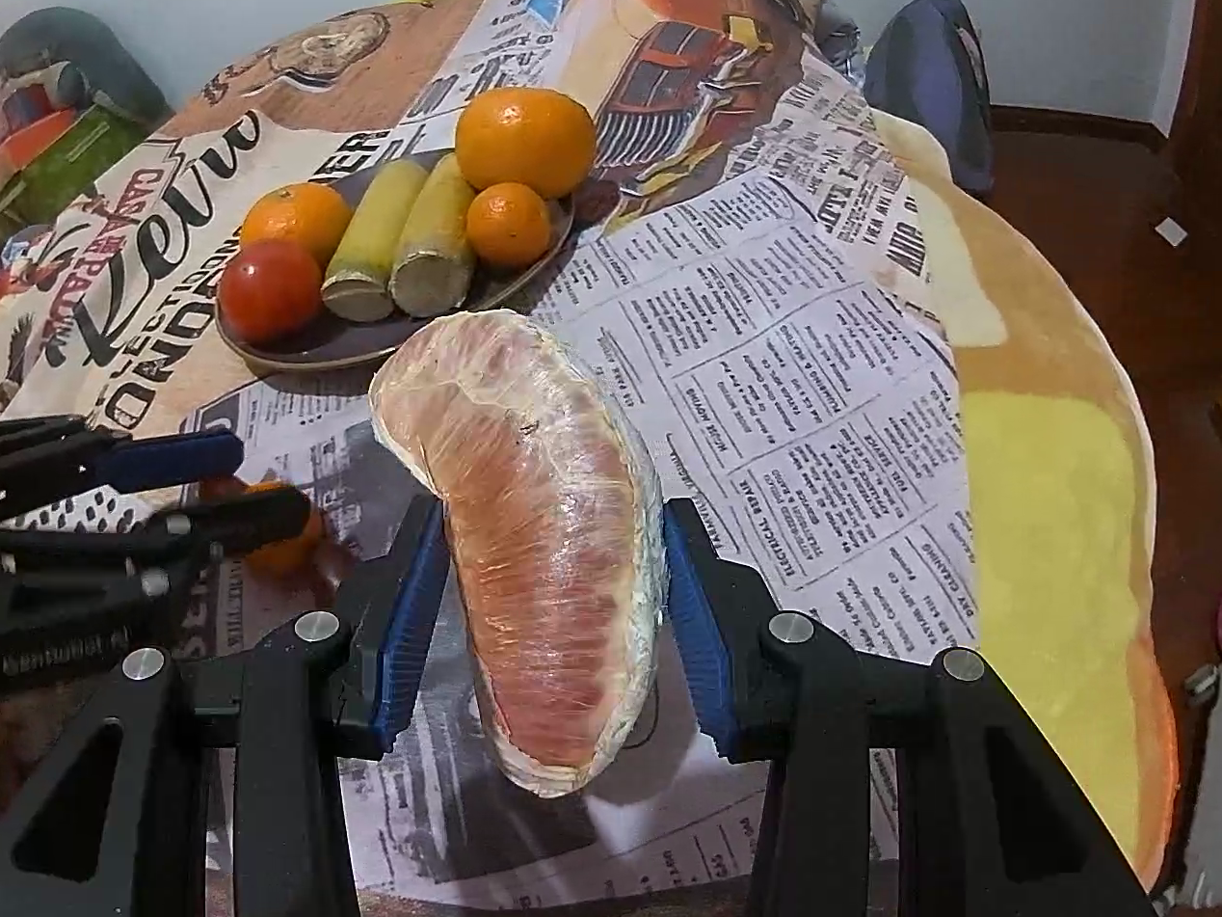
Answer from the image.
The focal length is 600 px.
Input: The newspaper-print cloth — depth (centimetres)? Return JSON.
Output: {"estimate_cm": 24}
Input: Check whether the plastic-wrapped pomelo wedge measures more than 9 cm from side to side. Return JSON.
Output: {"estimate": false}
Input: How far is the red tomato at column 267, row 294 from where the picture was taken (centimetres)? Return JSON.
Output: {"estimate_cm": 23}
Input: Using depth, how far is the newspaper-print cloth at column 782, row 246 from the plate at column 332, row 342 (centimetres)? Return JSON.
Output: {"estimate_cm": 20}
Input: Is the plate or is the plastic-wrapped pomelo wedge the farther one from the camera? Return JSON.
Output: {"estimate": "plate"}
